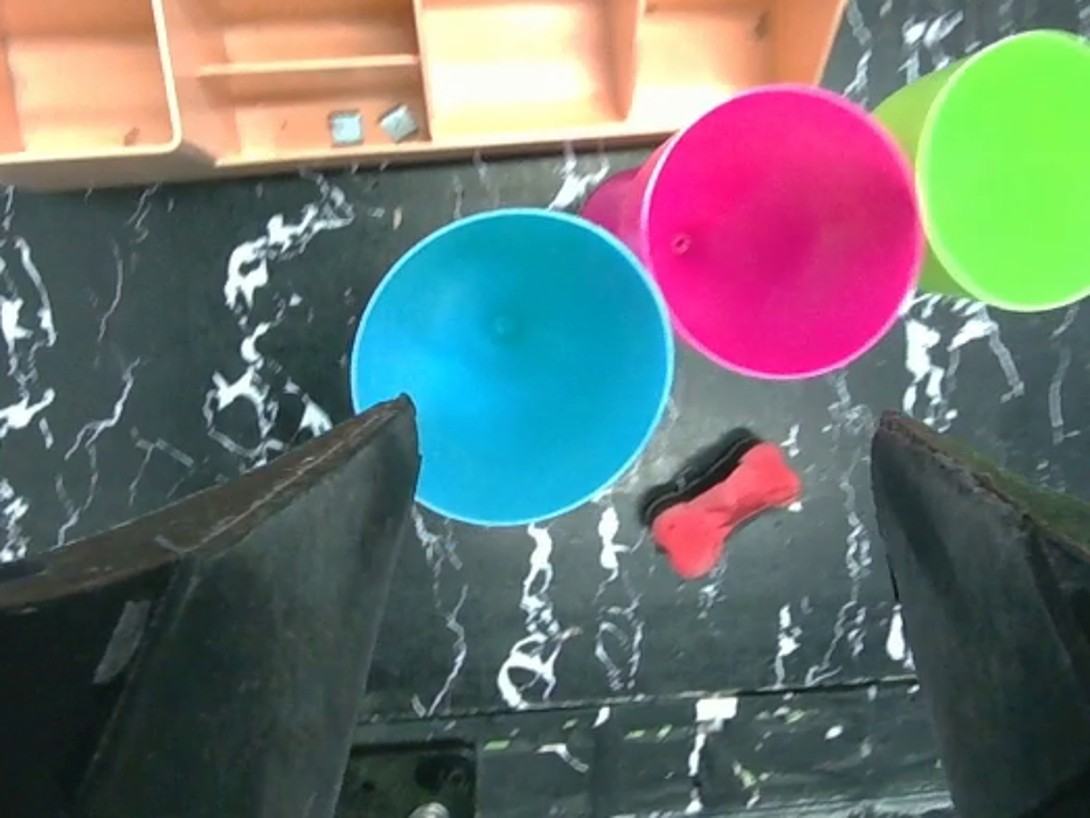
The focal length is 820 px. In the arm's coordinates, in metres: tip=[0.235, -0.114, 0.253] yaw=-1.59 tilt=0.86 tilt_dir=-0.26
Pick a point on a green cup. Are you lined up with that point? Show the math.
Green cup: at (1028, 142)
Where the gripper would land if lowered straight down: (553, 369)
Offset right in the image: about 0.166 m
Offset up in the image: about 0.077 m
Image right, in the arm's axes = (cos(yaw), sin(yaw)) = (cos(-1.59), sin(-1.59)) = (-0.019, -1.000)
Image up, in the arm's axes = (-sin(yaw), cos(yaw)) = (1.000, -0.019)
Move = offset right * image right + offset up * image up = 0.166 * (-0.019, -1.000) + 0.077 * (1.000, -0.019) = (0.074, -0.167) m
New position = tip + move = (0.235, -0.114) + (0.074, -0.167) = (0.309, -0.281) m
Length of the move = sqrt(0.074^2 + (-0.167)^2) = 0.183 m
Lined up (within 0.02 m)? 0.183 >= 0.02, so no
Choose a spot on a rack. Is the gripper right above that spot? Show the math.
Rack: at (215, 42)
Where the gripper would land if lowered straight down: (553, 369)
Offset right in the image: about -0.117 m
Offset up in the image: about 0.120 m
Image right, in the arm's axes = (cos(yaw), sin(yaw)) = (cos(-1.59), sin(-1.59)) = (-0.019, -1.000)
Image up, in the arm's axes = (-sin(yaw), cos(yaw)) = (1.000, -0.019)
Move = offset right * image right + offset up * image up = -0.117 * (-0.019, -1.000) + 0.120 * (1.000, -0.019) = (0.122, 0.115) m
New position = tip + move = (0.235, -0.114) + (0.122, 0.115) = (0.357, 0.001) m
Length of the move = sqrt(0.122^2 + 0.115^2) = 0.168 m
Lined up (within 0.02 m)? 0.168 >= 0.02, so no
